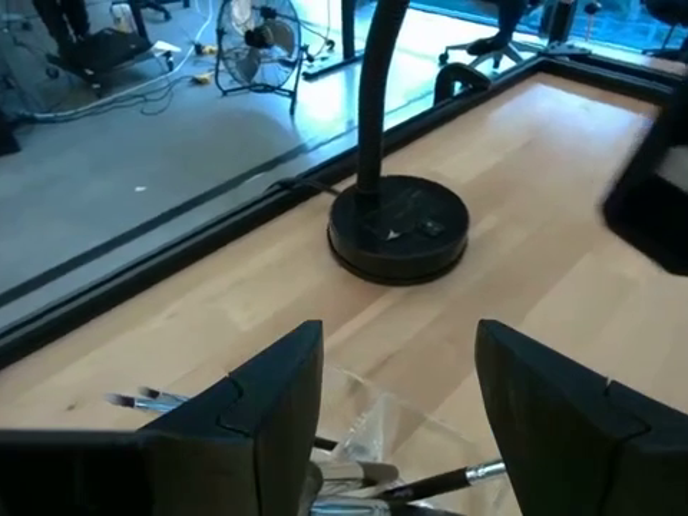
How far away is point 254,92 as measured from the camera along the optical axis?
2756 mm

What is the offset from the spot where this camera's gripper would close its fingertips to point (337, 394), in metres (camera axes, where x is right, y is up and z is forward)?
(-0.015, -0.074, 0.208)

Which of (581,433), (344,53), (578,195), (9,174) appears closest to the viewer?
(581,433)

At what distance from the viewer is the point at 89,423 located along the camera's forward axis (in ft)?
0.990

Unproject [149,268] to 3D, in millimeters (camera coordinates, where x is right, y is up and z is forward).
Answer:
(-165, -9, 393)

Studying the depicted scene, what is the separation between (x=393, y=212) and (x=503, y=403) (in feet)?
1.105

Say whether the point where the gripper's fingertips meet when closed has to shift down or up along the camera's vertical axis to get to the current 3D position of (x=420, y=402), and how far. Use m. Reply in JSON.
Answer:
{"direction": "down", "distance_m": 0.078}

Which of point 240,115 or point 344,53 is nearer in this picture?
point 240,115

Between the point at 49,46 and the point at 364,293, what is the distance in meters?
3.499

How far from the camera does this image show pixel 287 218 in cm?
46.1

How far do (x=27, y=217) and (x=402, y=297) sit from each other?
203.1cm

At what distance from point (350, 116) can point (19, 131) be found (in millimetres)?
1771

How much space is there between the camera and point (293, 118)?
2508 mm

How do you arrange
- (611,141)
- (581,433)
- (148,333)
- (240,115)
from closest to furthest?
(581,433), (148,333), (611,141), (240,115)

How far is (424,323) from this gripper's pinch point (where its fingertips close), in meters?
0.261

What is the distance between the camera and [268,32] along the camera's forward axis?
251.5cm

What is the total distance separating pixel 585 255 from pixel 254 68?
2.550m

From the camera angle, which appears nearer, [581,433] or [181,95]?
[581,433]

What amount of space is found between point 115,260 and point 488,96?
4.856 ft

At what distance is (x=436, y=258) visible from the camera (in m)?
0.384

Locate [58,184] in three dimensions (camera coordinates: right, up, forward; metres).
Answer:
(-1.283, 0.331, 2.075)

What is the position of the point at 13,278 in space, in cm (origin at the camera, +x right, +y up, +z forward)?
(-116.6, -7.3, 162.6)

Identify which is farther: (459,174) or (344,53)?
(344,53)

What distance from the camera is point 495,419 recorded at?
90 millimetres

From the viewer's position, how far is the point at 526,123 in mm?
597

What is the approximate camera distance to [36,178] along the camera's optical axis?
2110 millimetres

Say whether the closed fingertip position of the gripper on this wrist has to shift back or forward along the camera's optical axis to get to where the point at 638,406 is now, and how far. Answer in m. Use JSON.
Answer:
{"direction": "back", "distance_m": 0.046}
